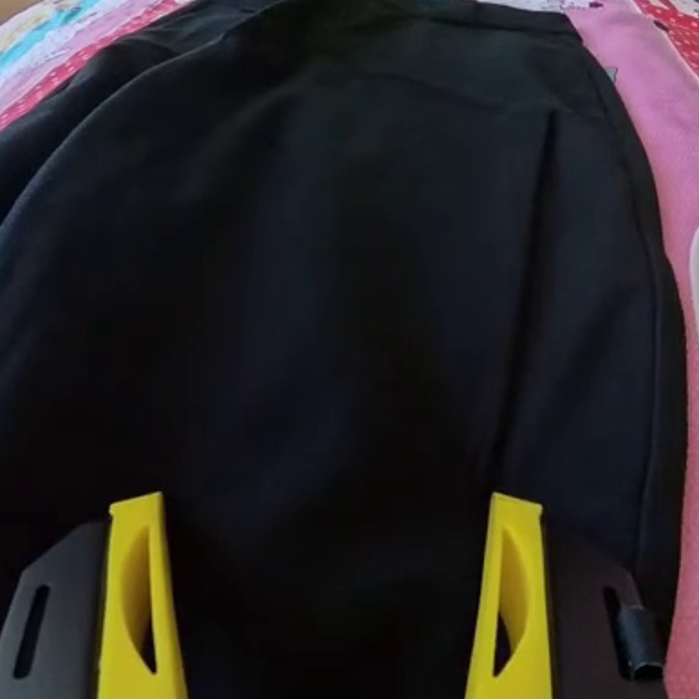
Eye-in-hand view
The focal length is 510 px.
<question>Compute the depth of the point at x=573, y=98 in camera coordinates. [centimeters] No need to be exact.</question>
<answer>About 28 centimeters.</answer>
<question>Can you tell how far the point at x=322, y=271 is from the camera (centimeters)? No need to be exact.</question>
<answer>About 17 centimeters.</answer>
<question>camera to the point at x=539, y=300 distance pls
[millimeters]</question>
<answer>About 181 millimeters.</answer>
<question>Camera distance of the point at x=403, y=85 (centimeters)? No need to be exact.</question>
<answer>About 27 centimeters.</answer>
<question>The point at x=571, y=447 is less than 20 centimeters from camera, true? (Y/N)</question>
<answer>Y.</answer>
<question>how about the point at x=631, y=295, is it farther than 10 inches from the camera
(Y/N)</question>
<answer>N.</answer>
